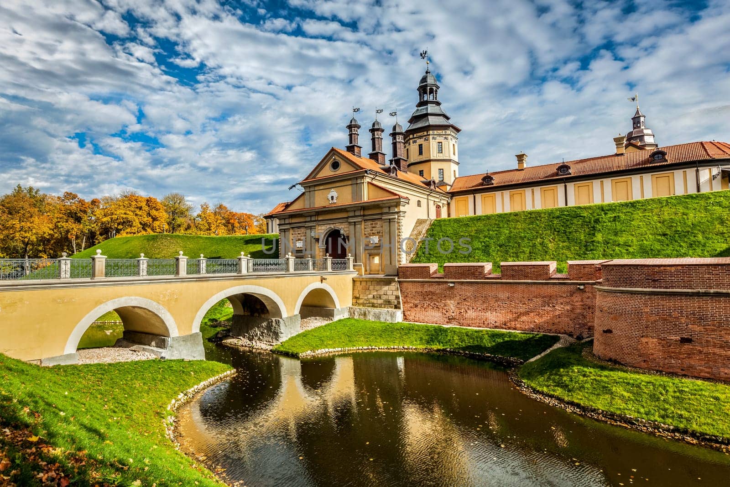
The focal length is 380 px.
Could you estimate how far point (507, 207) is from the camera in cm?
3309

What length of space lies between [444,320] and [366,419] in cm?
1045

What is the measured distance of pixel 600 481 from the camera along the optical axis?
756 centimetres

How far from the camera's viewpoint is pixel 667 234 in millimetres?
18719

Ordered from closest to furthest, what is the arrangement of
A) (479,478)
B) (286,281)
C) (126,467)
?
(126,467) < (479,478) < (286,281)

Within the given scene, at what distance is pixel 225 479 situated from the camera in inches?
301

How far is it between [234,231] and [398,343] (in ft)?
159

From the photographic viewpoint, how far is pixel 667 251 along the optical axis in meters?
17.8

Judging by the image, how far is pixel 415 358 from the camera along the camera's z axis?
16797mm

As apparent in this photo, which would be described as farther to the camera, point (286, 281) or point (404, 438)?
point (286, 281)

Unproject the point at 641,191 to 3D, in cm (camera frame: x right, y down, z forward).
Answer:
(2028, -378, 2797)

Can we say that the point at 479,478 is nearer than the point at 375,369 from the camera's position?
Yes

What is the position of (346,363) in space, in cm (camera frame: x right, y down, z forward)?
(-77, 513, 1636)

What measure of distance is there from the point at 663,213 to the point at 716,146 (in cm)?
1215

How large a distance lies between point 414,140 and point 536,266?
23.4 meters

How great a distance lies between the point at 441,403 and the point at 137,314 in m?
11.8

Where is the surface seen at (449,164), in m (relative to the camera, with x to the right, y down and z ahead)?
(8.15, -7.60, 36.91)

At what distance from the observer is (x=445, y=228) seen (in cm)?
2577

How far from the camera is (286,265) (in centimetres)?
1942

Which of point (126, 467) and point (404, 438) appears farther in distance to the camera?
point (404, 438)

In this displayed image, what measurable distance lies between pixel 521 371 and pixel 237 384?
1031cm

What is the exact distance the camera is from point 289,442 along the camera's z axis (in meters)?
9.34

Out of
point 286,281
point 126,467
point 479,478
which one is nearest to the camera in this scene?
point 126,467
